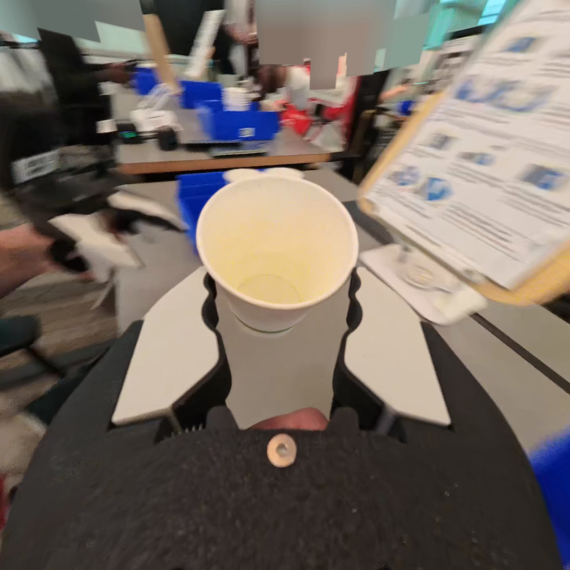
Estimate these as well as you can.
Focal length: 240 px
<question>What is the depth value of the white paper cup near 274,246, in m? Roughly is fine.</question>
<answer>0.18</answer>
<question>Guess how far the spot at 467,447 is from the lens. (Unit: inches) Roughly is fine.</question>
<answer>2</answer>
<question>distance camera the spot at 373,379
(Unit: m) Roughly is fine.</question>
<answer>0.07</answer>
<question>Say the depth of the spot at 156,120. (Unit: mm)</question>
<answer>1036</answer>
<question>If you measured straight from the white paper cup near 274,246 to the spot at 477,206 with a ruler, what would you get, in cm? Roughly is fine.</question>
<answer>35</answer>
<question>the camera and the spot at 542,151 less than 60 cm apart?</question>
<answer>yes</answer>
